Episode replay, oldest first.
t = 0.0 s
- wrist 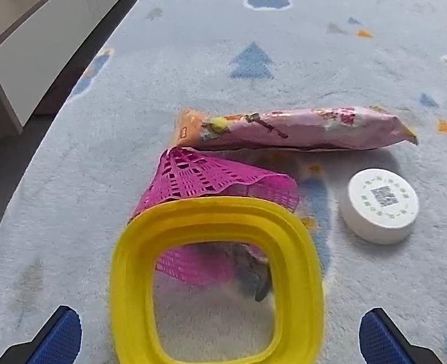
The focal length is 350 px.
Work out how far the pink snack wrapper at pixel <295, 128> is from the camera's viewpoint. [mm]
It's roughly 166 millimetres from the lens.
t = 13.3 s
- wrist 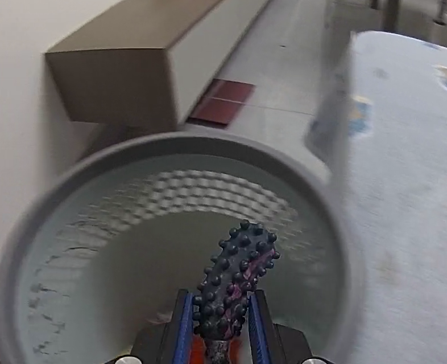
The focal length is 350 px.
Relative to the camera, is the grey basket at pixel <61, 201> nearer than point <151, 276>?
yes
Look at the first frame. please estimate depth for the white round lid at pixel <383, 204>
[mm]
I'd estimate 153 millimetres.
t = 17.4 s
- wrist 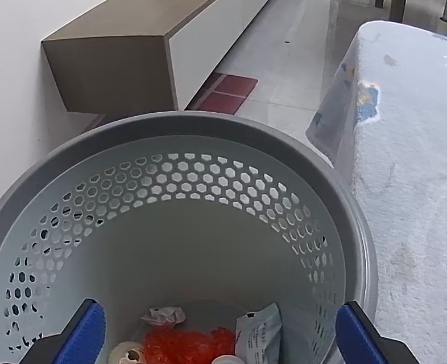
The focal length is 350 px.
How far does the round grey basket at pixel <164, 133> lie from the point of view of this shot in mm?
Estimated at 289 millimetres.
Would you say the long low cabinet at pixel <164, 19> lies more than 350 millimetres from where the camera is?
yes
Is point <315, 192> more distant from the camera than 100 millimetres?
yes
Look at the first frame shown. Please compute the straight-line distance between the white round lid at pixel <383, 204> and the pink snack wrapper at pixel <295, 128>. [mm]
That's roughly 56 millimetres.
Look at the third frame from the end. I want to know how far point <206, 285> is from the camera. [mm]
Roughly 144 millimetres.
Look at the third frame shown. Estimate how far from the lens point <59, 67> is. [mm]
It's roughly 712 millimetres from the lens.
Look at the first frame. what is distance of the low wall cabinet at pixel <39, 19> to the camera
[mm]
657 millimetres, roughly.
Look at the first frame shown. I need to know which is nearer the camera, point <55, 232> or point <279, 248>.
Point <279, 248> is the nearer one.
